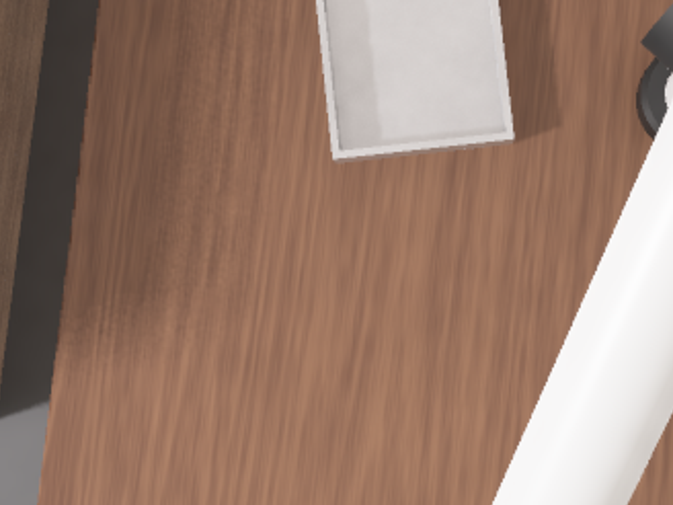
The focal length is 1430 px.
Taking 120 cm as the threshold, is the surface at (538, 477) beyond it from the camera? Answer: No.
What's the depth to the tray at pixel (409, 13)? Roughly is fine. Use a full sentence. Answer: The distance between the lens and the tray at pixel (409, 13) is 99 cm.
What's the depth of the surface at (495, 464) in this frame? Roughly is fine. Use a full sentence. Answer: From the lens, the surface at (495, 464) is about 97 cm away.
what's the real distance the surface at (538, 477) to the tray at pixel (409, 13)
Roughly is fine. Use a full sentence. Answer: Taking depth into account, the surface at (538, 477) and the tray at pixel (409, 13) are 56 cm apart.
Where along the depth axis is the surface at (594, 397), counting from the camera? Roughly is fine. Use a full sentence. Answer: The depth at the surface at (594, 397) is 47 cm.
